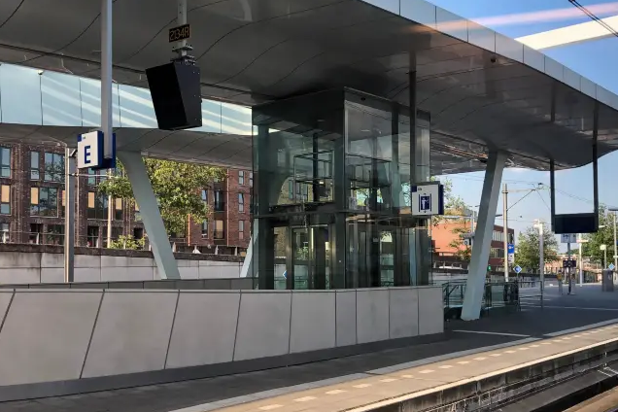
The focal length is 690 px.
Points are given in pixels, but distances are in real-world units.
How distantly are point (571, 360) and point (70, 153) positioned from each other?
16199 millimetres

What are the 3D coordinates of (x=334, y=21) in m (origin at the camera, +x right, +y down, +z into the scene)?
(0.45, -3.24, 12.28)

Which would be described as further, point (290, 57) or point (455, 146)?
point (455, 146)

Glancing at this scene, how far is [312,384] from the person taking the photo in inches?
396

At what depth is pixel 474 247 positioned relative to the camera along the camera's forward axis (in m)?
22.3

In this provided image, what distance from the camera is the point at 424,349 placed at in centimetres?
1469

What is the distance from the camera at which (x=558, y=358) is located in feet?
42.3

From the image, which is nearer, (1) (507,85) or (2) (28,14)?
(2) (28,14)

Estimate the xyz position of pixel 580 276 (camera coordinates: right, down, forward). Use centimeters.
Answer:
(2499, 652, 6405)

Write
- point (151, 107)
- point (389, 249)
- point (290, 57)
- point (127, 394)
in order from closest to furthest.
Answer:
point (127, 394)
point (290, 57)
point (389, 249)
point (151, 107)

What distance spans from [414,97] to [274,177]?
3.92 metres

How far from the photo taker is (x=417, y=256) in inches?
707

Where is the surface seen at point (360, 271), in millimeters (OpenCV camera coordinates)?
(1228, 1555, 16260)

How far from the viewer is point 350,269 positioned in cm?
1596

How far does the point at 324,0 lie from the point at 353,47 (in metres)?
2.64

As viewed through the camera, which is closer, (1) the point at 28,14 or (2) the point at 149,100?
(1) the point at 28,14

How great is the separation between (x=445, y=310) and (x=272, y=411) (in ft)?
49.4

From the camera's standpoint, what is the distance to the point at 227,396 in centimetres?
911

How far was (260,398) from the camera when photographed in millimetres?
8897

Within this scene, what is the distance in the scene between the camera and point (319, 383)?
10166 mm

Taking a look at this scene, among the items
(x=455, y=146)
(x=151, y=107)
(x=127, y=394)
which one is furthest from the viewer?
(x=455, y=146)

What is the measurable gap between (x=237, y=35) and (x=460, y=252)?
2697 inches

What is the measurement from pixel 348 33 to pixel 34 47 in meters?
5.95
